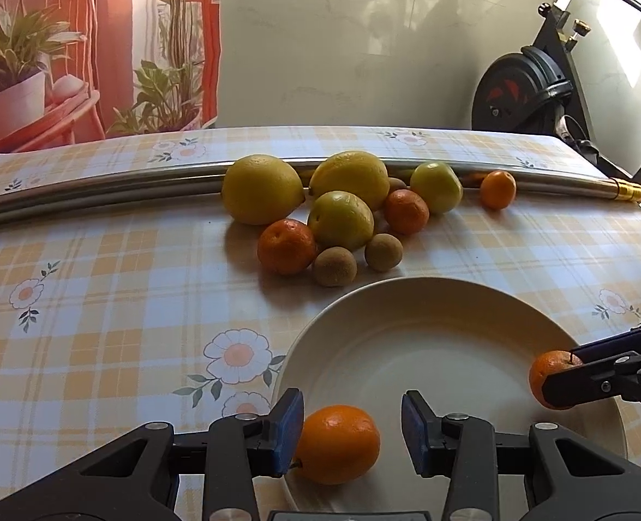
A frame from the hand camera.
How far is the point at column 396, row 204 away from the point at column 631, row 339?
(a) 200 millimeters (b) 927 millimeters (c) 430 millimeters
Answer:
a
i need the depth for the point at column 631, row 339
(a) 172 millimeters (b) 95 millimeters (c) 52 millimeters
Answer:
a
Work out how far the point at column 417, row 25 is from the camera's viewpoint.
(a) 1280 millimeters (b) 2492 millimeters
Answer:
a
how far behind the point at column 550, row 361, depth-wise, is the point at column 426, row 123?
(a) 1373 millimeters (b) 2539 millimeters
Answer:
a
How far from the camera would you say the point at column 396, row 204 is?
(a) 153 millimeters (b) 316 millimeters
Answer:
b
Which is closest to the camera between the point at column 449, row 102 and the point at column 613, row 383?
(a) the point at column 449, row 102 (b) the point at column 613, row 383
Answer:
b
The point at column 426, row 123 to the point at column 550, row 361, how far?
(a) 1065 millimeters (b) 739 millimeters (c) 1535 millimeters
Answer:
c
